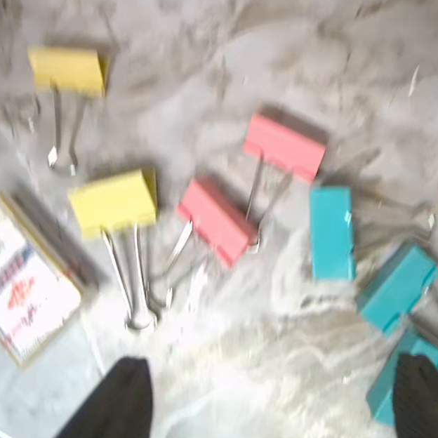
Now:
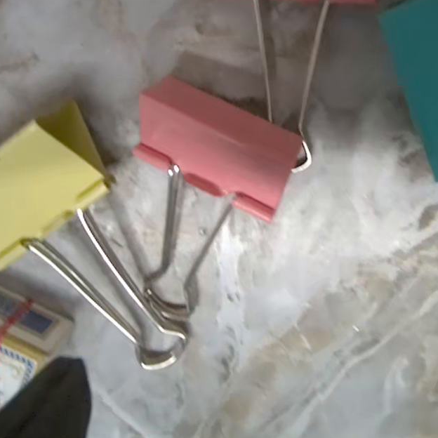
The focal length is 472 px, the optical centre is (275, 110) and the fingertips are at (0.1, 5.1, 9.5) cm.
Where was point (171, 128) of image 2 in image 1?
[200, 203]
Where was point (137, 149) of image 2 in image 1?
[177, 206]
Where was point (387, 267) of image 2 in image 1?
[277, 323]
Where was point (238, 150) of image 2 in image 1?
[228, 227]
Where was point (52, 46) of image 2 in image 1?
[156, 141]
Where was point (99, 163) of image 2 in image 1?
[155, 205]
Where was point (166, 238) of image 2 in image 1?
[169, 260]
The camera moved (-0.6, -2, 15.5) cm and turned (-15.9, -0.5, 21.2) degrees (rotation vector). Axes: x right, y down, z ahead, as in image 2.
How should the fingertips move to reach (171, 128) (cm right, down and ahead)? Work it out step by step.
Same point in image 1: (200, 203)
Lens distortion: small, but non-square pixels can throw off triangulation
Depth ≈ 14.9 cm
Right of the camera = (x - centre x) · depth / focal length = (171 - 275) · 14.9 / 472 = -3.3 cm
Down from the camera = (y - centre y) · depth / focal length = (128 - 110) · 14.9 / 472 = 0.6 cm
Offset = (right, down, depth) - fingertips = (-3.3, 0.6, 14.9) - (0.1, 5.1, 9.5) = (-3.4, -4.5, 5.4) cm
If I closed now, would that point be between the fingertips? no
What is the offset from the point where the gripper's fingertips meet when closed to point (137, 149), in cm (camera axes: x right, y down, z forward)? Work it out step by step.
Same point in image 1: (177, 206)
Lens distortion: small, but non-square pixels can throw off triangulation
Depth ≈ 15.6 cm
Right of the camera = (x - centre x) · depth / focal length = (137 - 275) · 15.6 / 472 = -4.6 cm
Down from the camera = (y - centre y) · depth / focal length = (149 - 110) · 15.6 / 472 = 1.3 cm
Offset = (right, down, depth) - fingertips = (-4.6, 1.3, 15.6) - (0.1, 5.1, 9.5) = (-4.7, -3.8, 6.1) cm
If I closed now, would that point be between the fingertips? no
